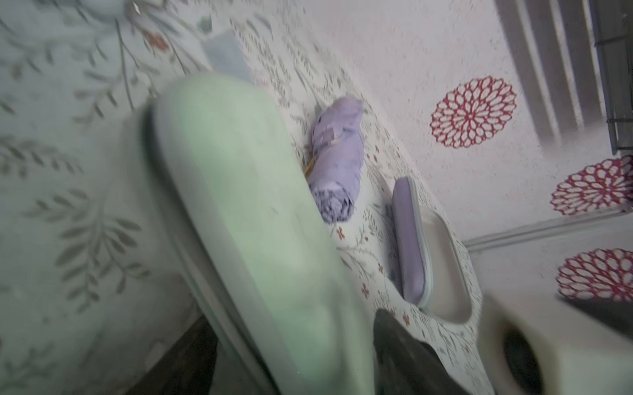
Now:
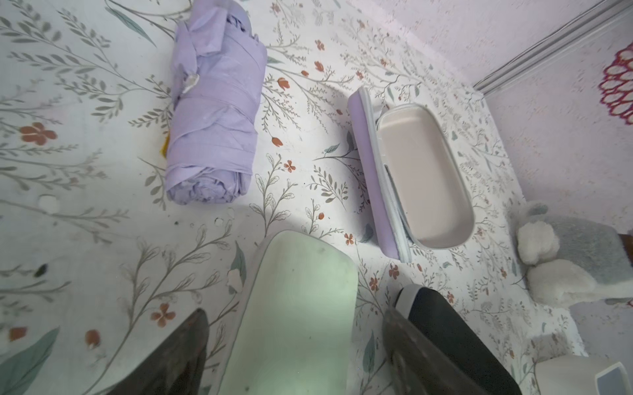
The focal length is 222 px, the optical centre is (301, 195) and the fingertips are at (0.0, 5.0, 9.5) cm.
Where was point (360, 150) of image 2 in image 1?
[400, 215]
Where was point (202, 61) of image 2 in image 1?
[342, 131]
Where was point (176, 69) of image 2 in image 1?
[326, 129]
